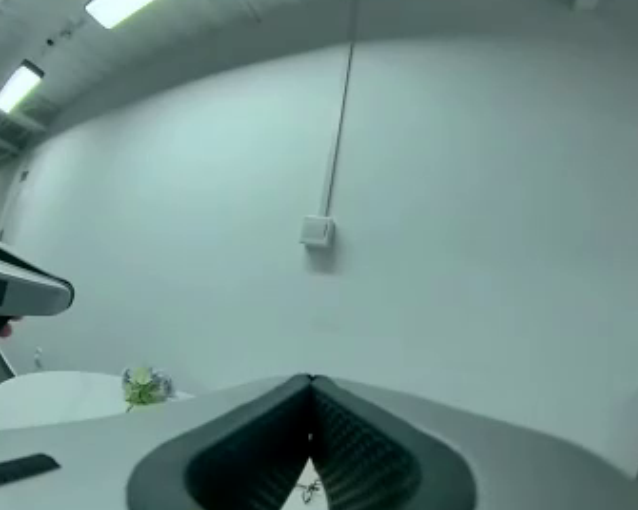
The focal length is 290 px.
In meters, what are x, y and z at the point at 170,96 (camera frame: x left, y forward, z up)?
(0.840, 1.363, 0.894)

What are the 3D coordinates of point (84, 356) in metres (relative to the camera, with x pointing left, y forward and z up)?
(1.156, 1.143, -0.523)

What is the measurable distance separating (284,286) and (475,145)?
712 millimetres

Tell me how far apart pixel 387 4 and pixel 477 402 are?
1.528 meters

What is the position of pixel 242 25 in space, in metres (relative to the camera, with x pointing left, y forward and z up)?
(0.430, 1.315, 1.304)

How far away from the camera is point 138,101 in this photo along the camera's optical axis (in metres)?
1.505

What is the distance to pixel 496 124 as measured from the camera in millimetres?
741

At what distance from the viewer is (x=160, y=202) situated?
115.9cm

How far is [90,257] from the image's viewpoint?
1.285m

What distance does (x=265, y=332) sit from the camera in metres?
0.848

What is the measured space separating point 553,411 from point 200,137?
1564mm

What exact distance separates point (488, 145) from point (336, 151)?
47.6 centimetres

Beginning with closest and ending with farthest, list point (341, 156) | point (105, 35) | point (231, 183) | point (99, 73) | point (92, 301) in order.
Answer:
point (341, 156) → point (231, 183) → point (92, 301) → point (105, 35) → point (99, 73)

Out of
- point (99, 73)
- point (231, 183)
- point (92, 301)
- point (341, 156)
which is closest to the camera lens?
point (341, 156)

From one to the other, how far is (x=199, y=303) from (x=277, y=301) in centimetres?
31.2

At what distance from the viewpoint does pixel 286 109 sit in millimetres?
1027

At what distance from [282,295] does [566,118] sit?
1.042 m

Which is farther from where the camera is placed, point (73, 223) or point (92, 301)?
point (73, 223)

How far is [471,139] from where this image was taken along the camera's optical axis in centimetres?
76.0

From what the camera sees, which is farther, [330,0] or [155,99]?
[155,99]

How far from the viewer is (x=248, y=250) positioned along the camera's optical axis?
0.935m

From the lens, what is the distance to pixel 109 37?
53.55 inches
